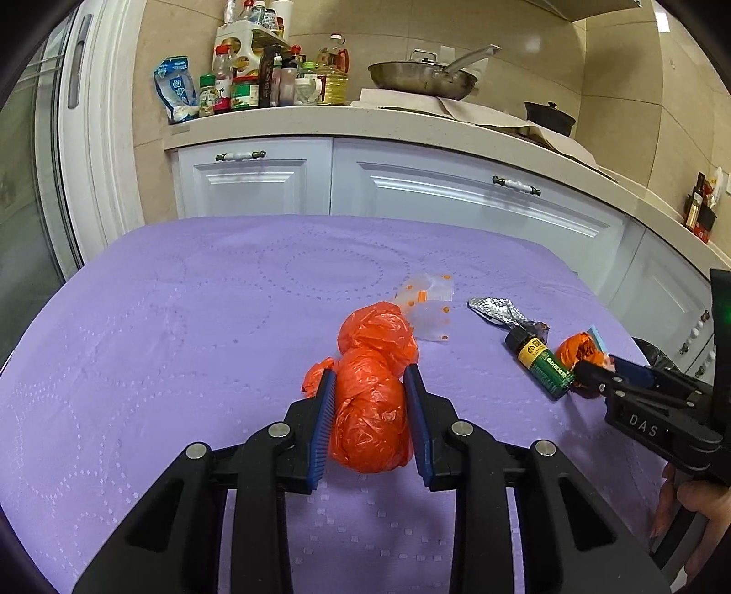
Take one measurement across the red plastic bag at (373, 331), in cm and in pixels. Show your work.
Physical size ≈ 3.9 cm
Edges: (345, 319), (417, 350)
Size in the image = √((417 - 345)² + (350 - 319)²) = 78 px
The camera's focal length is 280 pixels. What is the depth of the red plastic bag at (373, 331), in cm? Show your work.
Depth = focal length × physical size / size in the image = 280 × 3.9 / 78 = 14.0 cm
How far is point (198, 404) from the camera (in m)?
0.147
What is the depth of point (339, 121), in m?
0.446
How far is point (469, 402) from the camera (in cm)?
17.3
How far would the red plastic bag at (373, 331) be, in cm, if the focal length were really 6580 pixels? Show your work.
Depth = focal length × physical size / size in the image = 6580 × 3.9 / 78 = 329.0 cm
